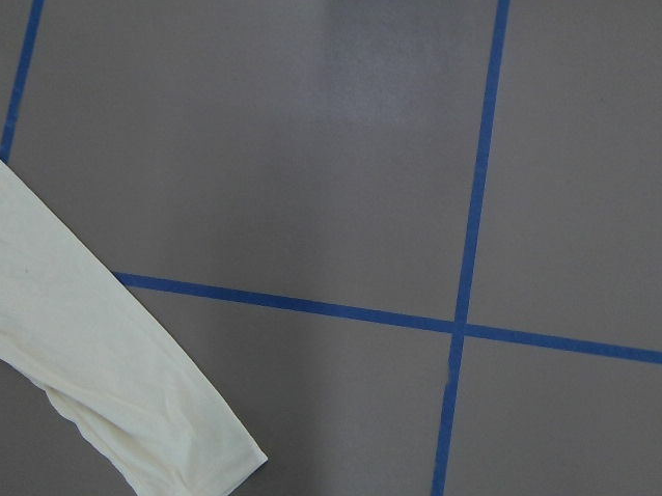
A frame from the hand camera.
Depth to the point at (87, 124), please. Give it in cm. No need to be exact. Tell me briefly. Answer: It's about 41 centimetres away.
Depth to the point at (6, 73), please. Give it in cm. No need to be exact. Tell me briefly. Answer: It's about 41 centimetres away.
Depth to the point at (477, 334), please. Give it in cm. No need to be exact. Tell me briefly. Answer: It's about 39 centimetres away.
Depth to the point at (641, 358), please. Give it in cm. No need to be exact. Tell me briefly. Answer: It's about 38 centimetres away.
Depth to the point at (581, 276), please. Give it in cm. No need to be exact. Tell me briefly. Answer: It's about 39 centimetres away.
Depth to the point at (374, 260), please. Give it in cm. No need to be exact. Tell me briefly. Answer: It's about 39 centimetres away.
